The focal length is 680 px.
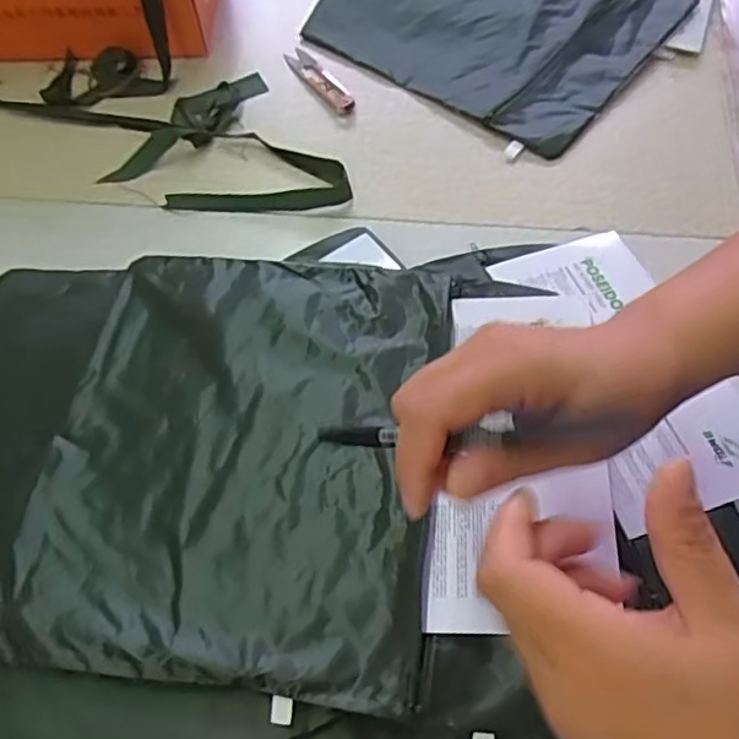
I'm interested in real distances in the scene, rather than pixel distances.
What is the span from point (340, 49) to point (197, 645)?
0.54m

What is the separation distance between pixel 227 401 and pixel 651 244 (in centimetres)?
34.1

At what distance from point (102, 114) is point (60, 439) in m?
0.33

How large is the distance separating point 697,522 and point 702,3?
0.69 m

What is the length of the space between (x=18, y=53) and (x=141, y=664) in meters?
0.56

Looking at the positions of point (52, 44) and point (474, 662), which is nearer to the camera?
point (474, 662)

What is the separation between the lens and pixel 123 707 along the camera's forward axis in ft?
1.08

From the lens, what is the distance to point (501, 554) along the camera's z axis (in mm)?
217

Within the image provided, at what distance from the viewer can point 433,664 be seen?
0.32 m

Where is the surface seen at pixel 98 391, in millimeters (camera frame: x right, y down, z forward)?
(-166, 15, 428)

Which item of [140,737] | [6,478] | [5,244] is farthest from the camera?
[5,244]

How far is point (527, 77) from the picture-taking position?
25.01 inches

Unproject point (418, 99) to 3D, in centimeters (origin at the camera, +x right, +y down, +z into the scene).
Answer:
(4.4, -23.2, 61.9)

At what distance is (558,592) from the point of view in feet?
0.68

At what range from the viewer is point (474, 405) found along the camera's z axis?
25.0 cm

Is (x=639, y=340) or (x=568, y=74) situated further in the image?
(x=568, y=74)

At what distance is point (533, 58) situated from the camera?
0.65 metres

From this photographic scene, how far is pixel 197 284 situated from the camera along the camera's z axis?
18.15 inches

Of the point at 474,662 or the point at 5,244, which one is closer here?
the point at 474,662

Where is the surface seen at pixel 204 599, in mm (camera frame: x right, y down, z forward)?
(-86, 121, 350)

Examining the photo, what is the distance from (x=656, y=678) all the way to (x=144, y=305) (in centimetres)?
37.5

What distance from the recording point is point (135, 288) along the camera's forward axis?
463mm

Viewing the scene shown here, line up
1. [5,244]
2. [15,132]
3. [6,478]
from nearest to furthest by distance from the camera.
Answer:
[6,478], [5,244], [15,132]
